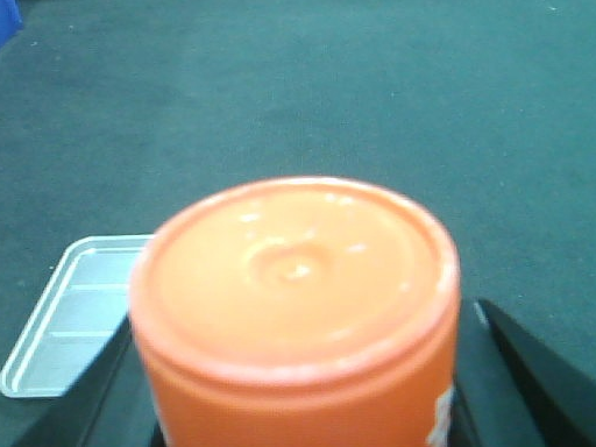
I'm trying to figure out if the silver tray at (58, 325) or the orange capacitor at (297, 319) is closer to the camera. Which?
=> the orange capacitor
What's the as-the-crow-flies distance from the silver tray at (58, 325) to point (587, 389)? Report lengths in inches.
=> about 15.4 in
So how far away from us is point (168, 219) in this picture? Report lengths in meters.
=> about 0.490 m
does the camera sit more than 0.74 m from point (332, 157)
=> no
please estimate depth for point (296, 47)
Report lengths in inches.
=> about 30.1 in
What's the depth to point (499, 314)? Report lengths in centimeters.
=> about 9.5 cm
